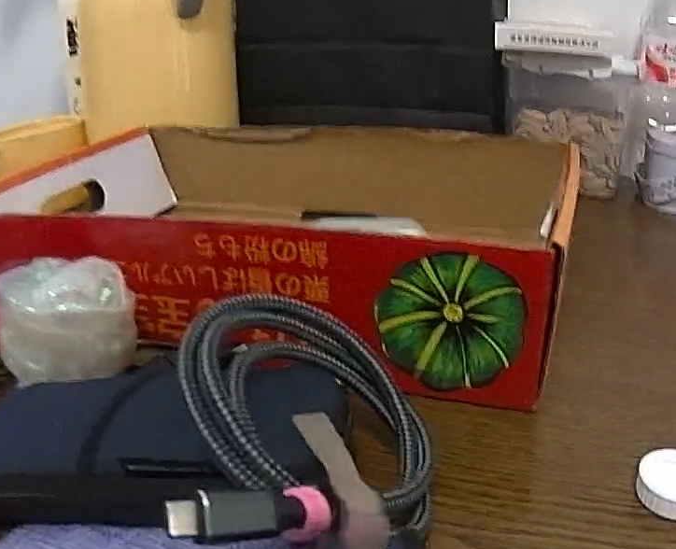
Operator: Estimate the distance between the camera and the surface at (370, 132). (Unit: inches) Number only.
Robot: 18.9
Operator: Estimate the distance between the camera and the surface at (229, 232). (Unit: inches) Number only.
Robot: 11.0
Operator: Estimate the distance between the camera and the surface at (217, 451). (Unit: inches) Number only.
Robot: 6.8
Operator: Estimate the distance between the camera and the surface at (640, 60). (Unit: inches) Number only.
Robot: 23.4
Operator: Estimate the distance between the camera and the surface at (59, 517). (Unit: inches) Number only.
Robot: 7.6
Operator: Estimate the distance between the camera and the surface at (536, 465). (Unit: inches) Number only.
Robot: 9.4
